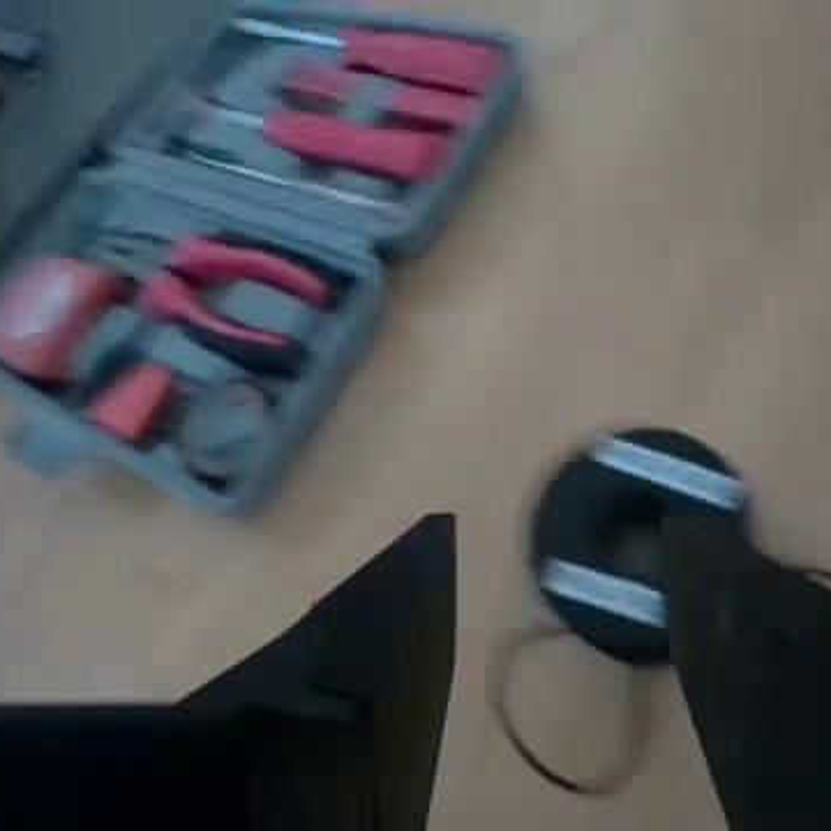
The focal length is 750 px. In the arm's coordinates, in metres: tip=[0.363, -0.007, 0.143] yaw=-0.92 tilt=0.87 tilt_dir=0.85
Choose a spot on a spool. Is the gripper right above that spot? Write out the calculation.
Spool: pixel (605, 580)
Going straight down, the gripper lands at: (631, 697)
Offset right in the image ≈ -0.002 m
Offset up in the image ≈ 0.027 m
Image right, in the arm's axes = (cos(yaw), sin(yaw)) = (cos(-0.92), sin(-0.92)) = (0.606, -0.796)
Image up, in the arm's axes = (-sin(yaw), cos(yaw)) = (0.796, 0.606)
Move = offset right × image right + offset up × image up = -0.002 × (0.606, -0.796) + 0.027 × (0.796, 0.606) = (0.020, 0.018) m
Goal = tip + move = (0.363, -0.007) + (0.020, 0.018) = (0.383, 0.011) m
Length of the move = √(0.020² + 0.018²) = 0.027 m
Lined up (within 0.02 m)? 0.027 ≥ 0.02, so no
